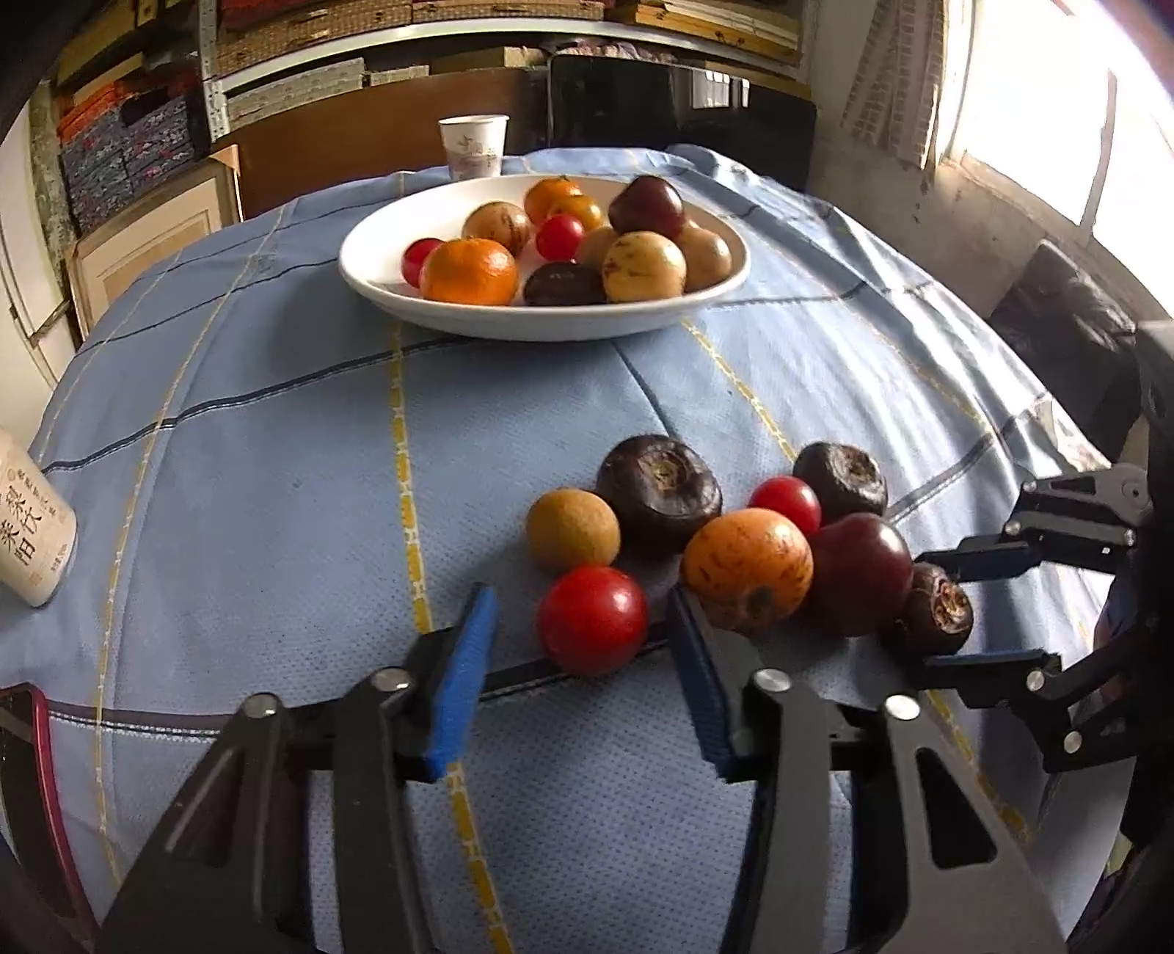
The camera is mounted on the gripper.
Q: If they were matching objects, which would take up more pixels in this wrist-camera shot, the paper cup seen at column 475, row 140 or the tan round fruit seen at column 572, row 528?
A: the tan round fruit
Q: Viewing this photo on a small screen that starts at the top and scrolls down, which of the paper cup or the tan round fruit seen at column 572, row 528 comes into view first?
A: the paper cup
Q: To get the paper cup sharp after focusing on the red tomato seen at column 593, row 617, would the focus have to move farther out?
A: yes
